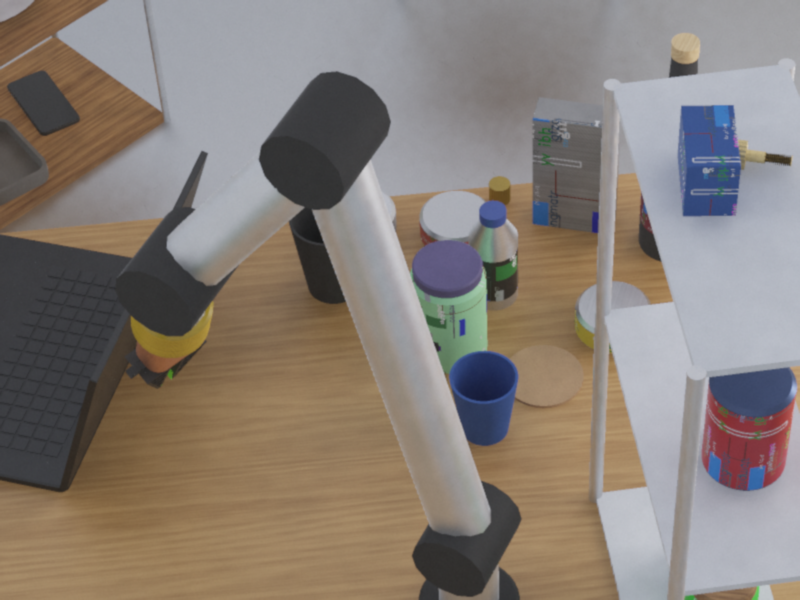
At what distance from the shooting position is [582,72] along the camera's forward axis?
3557mm

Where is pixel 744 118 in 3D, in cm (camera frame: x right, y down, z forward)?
(28.5, -15.0, 174.1)

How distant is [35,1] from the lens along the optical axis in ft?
10.687

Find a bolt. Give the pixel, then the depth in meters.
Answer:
[760, 156], 1.687 meters

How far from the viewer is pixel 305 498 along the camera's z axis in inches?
87.31

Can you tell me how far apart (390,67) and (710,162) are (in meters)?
1.996

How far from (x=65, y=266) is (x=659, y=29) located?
150.6cm

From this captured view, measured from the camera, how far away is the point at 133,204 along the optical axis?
3.390 meters

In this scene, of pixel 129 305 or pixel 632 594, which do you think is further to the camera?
pixel 632 594

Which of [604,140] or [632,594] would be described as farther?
[632,594]

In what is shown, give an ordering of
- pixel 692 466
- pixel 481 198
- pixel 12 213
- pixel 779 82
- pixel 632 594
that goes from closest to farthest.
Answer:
1. pixel 692 466
2. pixel 779 82
3. pixel 632 594
4. pixel 481 198
5. pixel 12 213

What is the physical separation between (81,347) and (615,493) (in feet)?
2.041

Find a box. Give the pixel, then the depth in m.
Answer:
(708, 160), 1.630 m

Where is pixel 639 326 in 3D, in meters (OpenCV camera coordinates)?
(0.224, 0.025, 1.971)

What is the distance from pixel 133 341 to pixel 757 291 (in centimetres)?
90.2

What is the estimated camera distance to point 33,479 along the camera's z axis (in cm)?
223.5

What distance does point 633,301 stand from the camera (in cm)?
233.8

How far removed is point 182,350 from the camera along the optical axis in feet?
6.217

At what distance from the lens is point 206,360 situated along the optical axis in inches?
92.67
